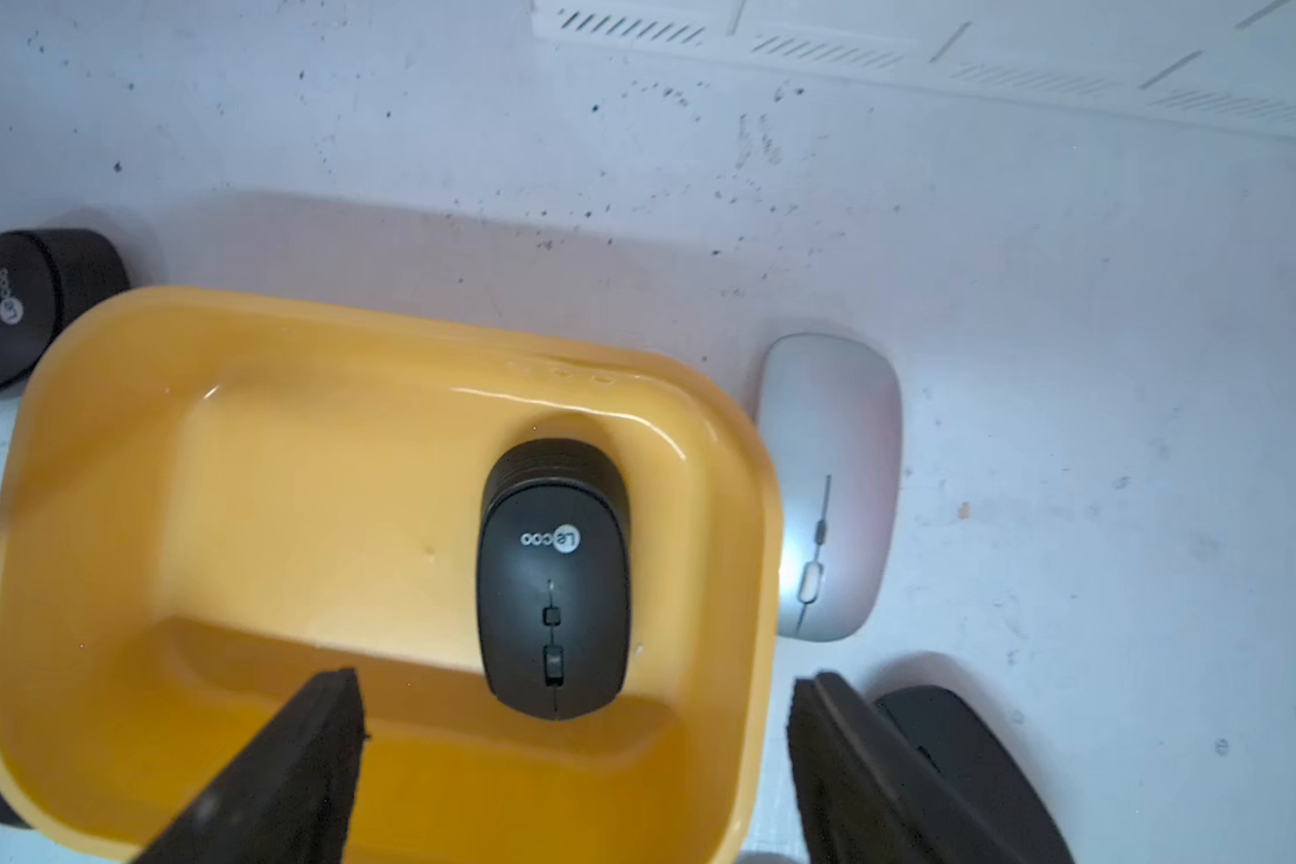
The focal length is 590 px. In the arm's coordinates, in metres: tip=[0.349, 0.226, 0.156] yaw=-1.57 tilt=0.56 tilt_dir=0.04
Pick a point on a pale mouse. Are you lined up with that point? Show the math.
Pale mouse: at (829, 487)
Spot straight below the gripper: (601, 558)
Error right in the image: about 0.085 m
Error up in the image: about 0.023 m
Image right, in the arm's axes = (cos(yaw), sin(yaw)) = (cos(-1.57), sin(-1.57)) = (0.001, -1.000)
Image up, in the arm's axes = (-sin(yaw), cos(yaw)) = (1.000, 0.001)
Move = error right * image right + error up * image up = 0.085 * (0.001, -1.000) + 0.023 * (1.000, 0.001) = (0.023, -0.085) m
Target = tip + move = (0.349, 0.226) + (0.023, -0.085) = (0.372, 0.141) m
Distance to move = sqrt(0.023^2 + (-0.085)^2) = 0.088 m
Lined up (within 0.02 m)? 0.088 >= 0.02, so no
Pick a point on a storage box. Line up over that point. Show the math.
Storage box: at (233, 478)
Spot straight below the gripper: (601, 558)
Error right in the image: about -0.155 m
Error up in the image: about 0.023 m
Image right, in the arm's axes = (cos(yaw), sin(yaw)) = (cos(-1.57), sin(-1.57)) = (0.001, -1.000)
Image up, in the arm's axes = (-sin(yaw), cos(yaw)) = (1.000, 0.001)
Move = error right * image right + error up * image up = -0.155 * (0.001, -1.000) + 0.023 * (1.000, 0.001) = (0.023, 0.155) m
Target = tip + move = (0.349, 0.226) + (0.023, 0.155) = (0.372, 0.381) m
Distance to move = sqrt(0.023^2 + 0.155^2) = 0.157 m
Lined up already (within 0.02 m)? 0.157 >= 0.02, so no
